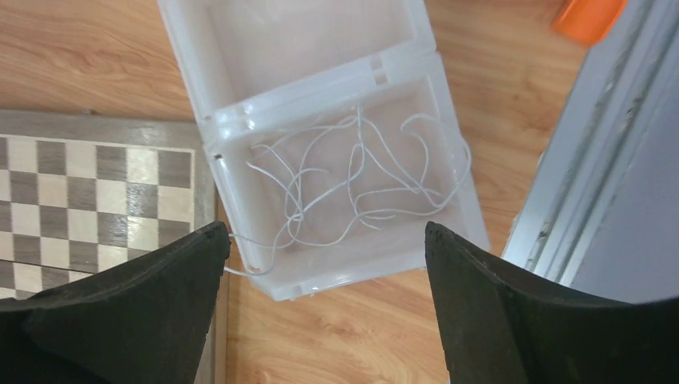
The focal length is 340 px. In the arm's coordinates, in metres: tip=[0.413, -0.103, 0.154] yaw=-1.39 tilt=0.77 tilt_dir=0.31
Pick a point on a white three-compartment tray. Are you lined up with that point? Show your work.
White three-compartment tray: at (288, 62)
Where the gripper would land if lowered straight down: (351, 193)
Offset right in the image: about -0.051 m
Offset up in the image: about 0.108 m
Image right, in the arm's axes = (cos(yaw), sin(yaw)) = (cos(-1.39), sin(-1.39)) = (0.180, -0.984)
Image up, in the arm's axes = (-sin(yaw), cos(yaw)) = (0.984, 0.180)
Move = offset right * image right + offset up * image up = -0.051 * (0.180, -0.984) + 0.108 * (0.984, 0.180) = (0.097, 0.070) m
New position = tip + move = (0.413, -0.103) + (0.097, 0.070) = (0.510, -0.033) m
Length of the move = sqrt(0.097^2 + 0.070^2) = 0.120 m
Lined up (within 0.02 m)? 0.120 >= 0.02, so no
